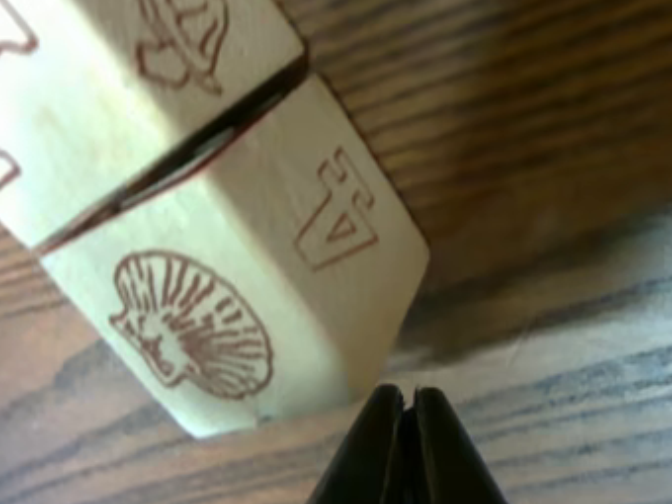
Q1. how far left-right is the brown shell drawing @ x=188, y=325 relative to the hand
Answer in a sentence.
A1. Laterally, the brown shell drawing @ x=188, y=325 lies away from the gripper tips by 2.4 centimetres to the left.

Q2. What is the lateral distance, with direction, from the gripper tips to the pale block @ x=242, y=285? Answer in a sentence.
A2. The left/right displacement of the pale block @ x=242, y=285 relative to the tool tip is 1.7 centimetres to the left.

